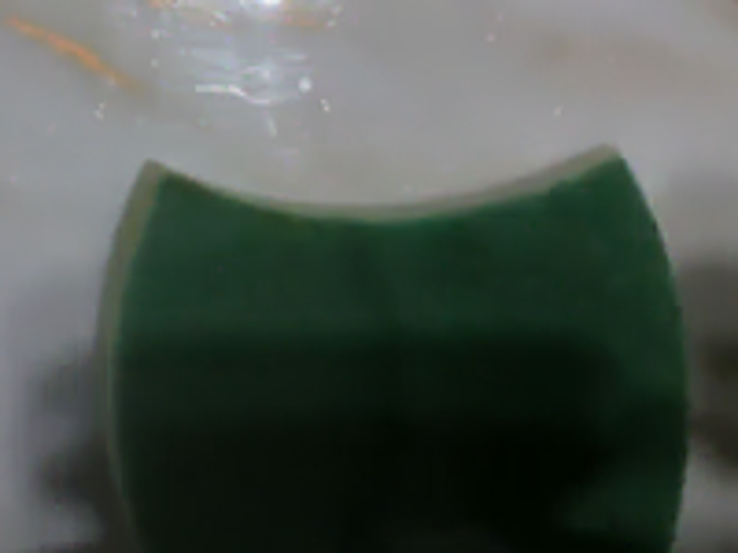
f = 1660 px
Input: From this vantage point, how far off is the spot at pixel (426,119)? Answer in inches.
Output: Relative to the camera, the spot at pixel (426,119) sits at a depth of 12.4 inches.
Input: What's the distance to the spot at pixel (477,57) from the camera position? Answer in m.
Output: Looking through the camera, the spot at pixel (477,57) is about 0.316 meters away.
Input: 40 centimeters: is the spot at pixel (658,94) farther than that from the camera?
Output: no
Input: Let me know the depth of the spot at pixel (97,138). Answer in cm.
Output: Along the camera's viewing axis, the spot at pixel (97,138) is 30.7 centimeters out.
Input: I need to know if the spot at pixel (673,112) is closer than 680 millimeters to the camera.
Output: yes
